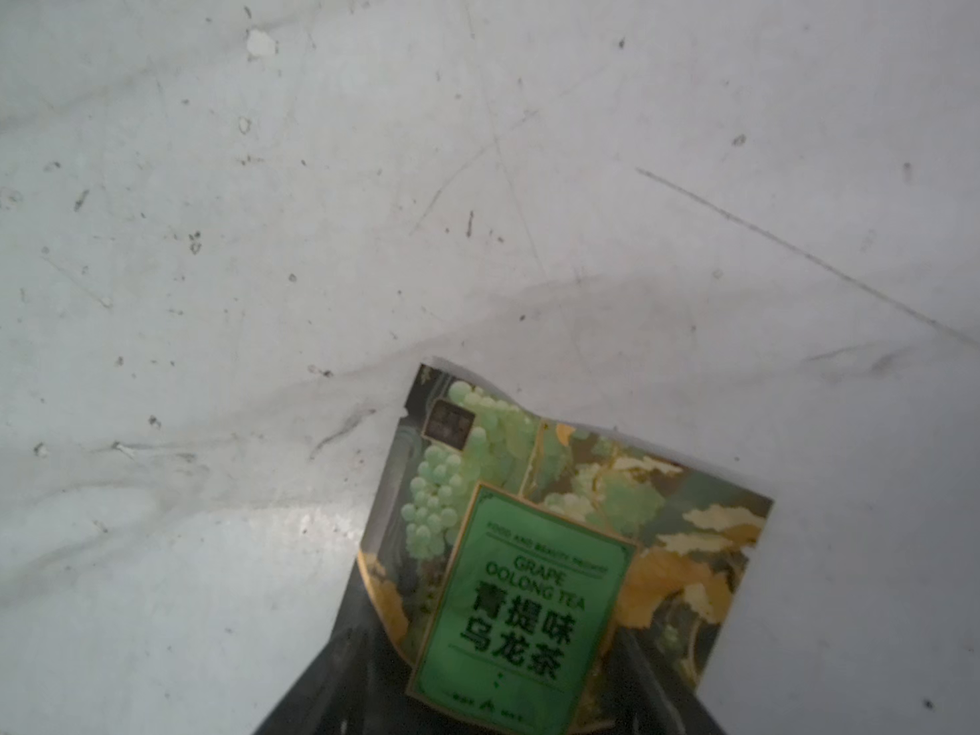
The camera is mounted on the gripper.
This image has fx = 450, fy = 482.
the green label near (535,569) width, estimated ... 0.034 m
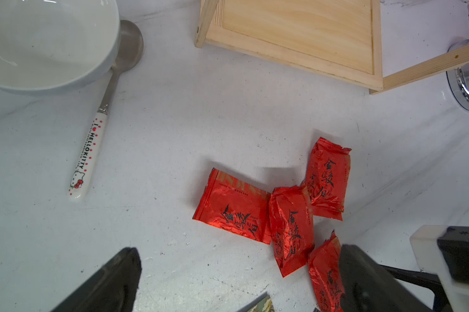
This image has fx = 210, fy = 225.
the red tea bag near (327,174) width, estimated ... 0.053 m
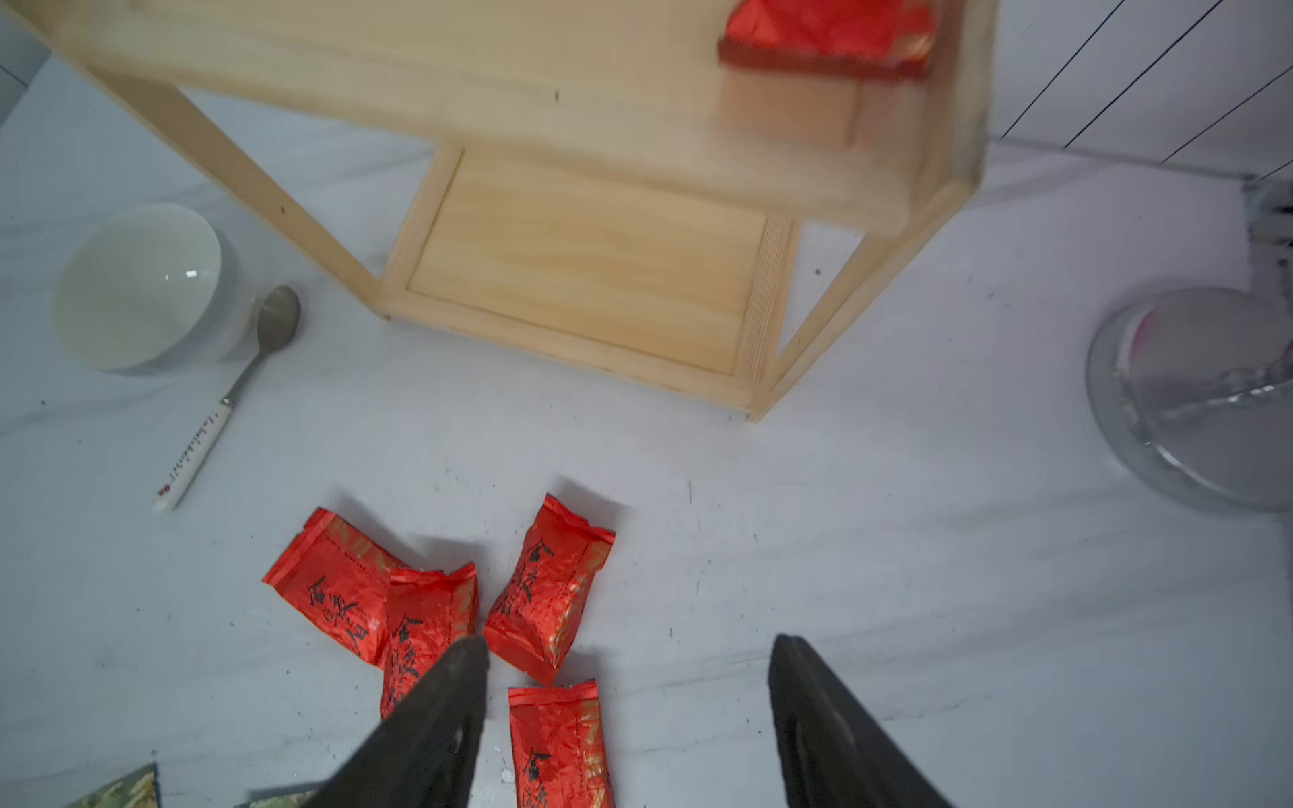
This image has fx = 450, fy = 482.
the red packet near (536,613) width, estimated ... 0.048 m
